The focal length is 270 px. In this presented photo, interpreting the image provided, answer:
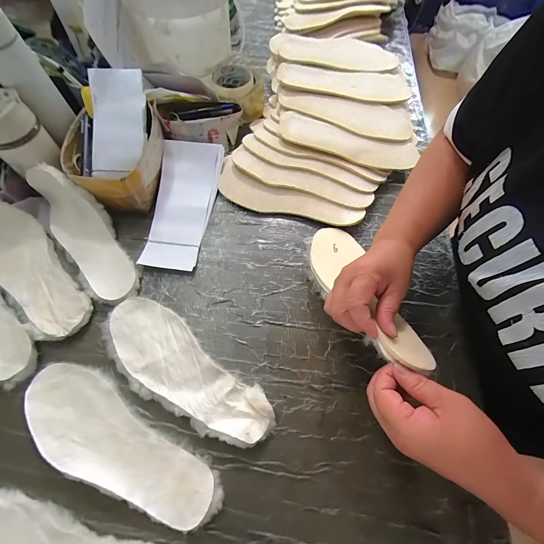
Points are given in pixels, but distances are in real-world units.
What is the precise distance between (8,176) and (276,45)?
56.7 centimetres

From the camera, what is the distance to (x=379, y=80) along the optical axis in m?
0.567

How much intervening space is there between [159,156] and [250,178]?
0.167 m

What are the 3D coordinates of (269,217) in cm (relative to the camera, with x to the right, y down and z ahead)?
(-0.4, -10.0, 49.2)

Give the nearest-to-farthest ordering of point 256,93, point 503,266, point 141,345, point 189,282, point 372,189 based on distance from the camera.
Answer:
point 503,266 → point 141,345 → point 189,282 → point 372,189 → point 256,93

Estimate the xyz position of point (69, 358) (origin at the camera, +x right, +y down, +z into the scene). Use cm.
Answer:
(-28.7, 12.3, 37.9)

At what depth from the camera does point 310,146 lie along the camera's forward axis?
0.504m

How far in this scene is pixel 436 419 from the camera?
0.718ft

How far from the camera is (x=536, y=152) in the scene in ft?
0.682

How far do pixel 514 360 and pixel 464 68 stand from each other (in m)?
2.396

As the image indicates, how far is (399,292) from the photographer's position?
279 millimetres

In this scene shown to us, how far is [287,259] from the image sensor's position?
1.498 feet

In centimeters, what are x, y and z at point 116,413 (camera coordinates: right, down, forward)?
(-19.5, 17.9, 33.6)

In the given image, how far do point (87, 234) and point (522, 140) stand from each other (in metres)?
0.561

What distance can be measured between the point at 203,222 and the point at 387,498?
0.472m

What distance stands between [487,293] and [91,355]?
48.8 centimetres

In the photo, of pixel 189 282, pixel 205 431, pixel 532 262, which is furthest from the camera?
pixel 189 282

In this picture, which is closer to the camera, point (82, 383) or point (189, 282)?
point (82, 383)

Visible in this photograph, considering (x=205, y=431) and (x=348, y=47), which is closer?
(x=205, y=431)

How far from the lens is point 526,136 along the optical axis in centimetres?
21.9

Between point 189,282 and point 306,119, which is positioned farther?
point 306,119

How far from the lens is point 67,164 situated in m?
0.436

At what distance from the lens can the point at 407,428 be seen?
221 millimetres
